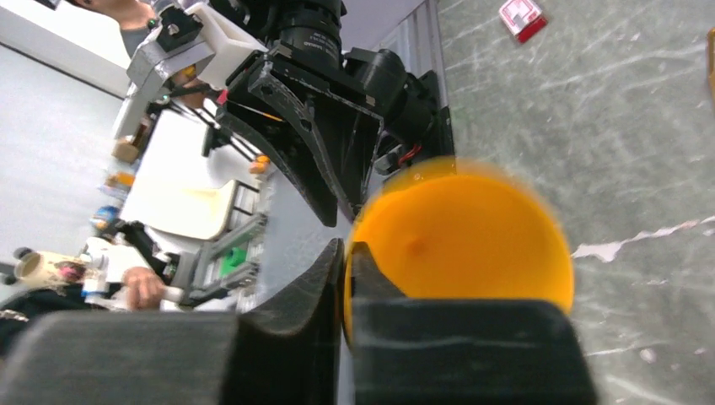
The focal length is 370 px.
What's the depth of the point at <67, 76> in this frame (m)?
~2.682 m.
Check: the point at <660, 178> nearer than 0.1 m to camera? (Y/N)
N.
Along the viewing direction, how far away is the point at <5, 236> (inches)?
~82.6 in.
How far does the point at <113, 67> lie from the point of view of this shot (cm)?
~276.1 cm.
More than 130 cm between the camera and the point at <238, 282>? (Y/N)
N.
